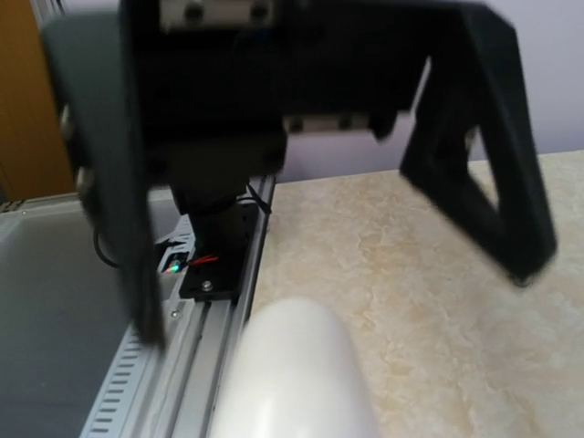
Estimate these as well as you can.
Q1. 70 cm: is pixel (18, 322) farther than that from the camera? Return a boolean.
A1. False

Q2. 7 cm: is pixel (174, 151) farther than that from the camera? Return a boolean.
A2. True

Q3. 90 cm: is pixel (69, 258) farther than that from the camera? Return a boolean.
A3. False

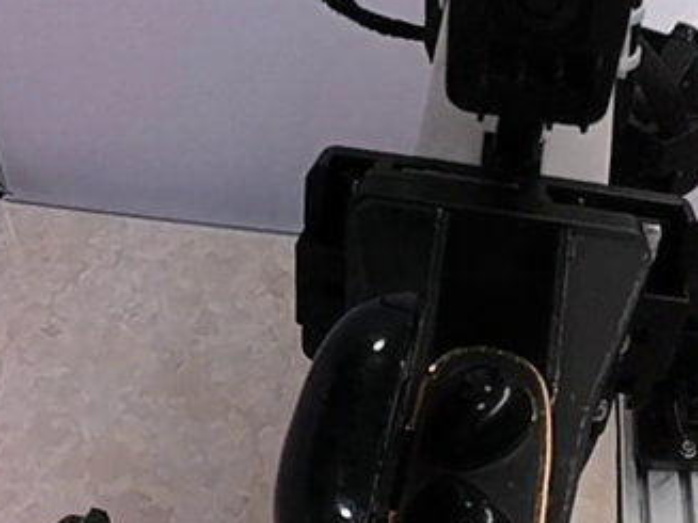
Q4. 6 cm: is pixel (287, 500) farther than that from the camera? Return a boolean.
A4. True

Q5. 30 cm: is pixel (566, 331) farther than that from the camera? Return a boolean.
A5. False

Q6. 20 cm: is pixel (679, 406) farther than that from the camera? Return a boolean.
A6. True

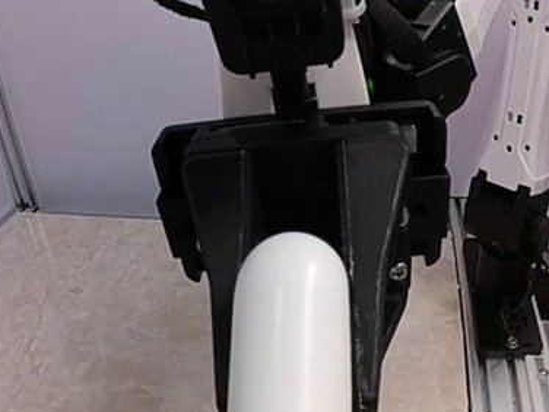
Q7. 20 cm: is pixel (529, 214) farther than that from the camera? Return a boolean.
A7. True

Q8. 20 cm: is pixel (298, 313) farther than that from the camera? Return a boolean.
A8. False

Q9. 100 cm: is pixel (548, 298) farther than that from the camera? Return a boolean.
A9. False

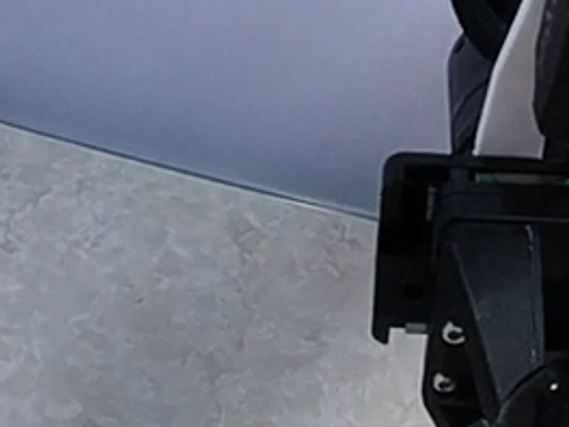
Q10. 40 cm: is pixel (54, 111) farther than that from the camera? Return a boolean.
A10. True

Q11. 32 cm: is pixel (169, 111) farther than that from the camera? Return a boolean.
A11. True

Q12. 31 cm: is pixel (313, 253) farther than that from the camera? Return a boolean.
A12. True

